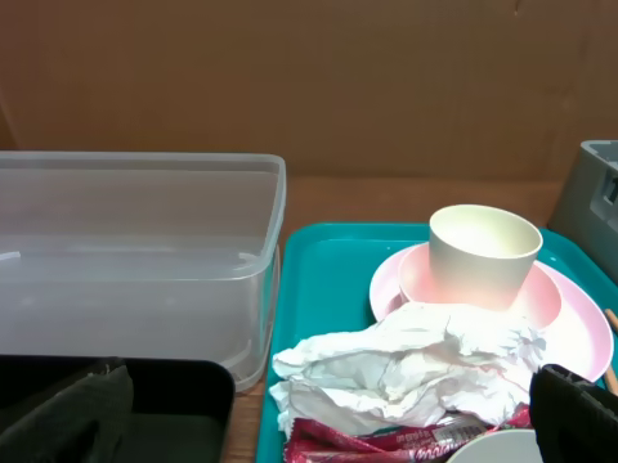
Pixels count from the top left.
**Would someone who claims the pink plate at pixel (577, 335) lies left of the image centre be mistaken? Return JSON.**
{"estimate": "yes"}

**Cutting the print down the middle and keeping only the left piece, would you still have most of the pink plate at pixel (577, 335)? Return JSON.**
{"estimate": "no"}

